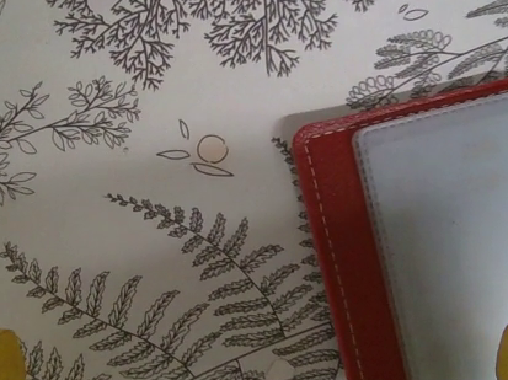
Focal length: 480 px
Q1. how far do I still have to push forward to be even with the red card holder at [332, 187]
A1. 3.4 centimeters.

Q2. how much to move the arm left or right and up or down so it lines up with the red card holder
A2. 1.8 centimeters to the right, 1.8 centimeters up.

